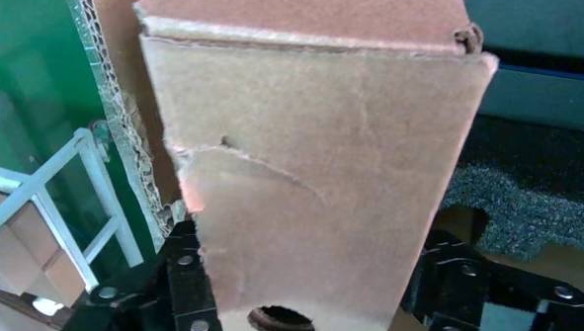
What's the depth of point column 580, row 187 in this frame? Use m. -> ~0.291 m
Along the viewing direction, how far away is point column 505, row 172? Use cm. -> ~30.2 cm
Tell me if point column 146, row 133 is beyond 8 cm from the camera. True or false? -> true
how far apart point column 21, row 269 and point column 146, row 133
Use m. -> ~1.250 m
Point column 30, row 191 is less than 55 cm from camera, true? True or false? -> false
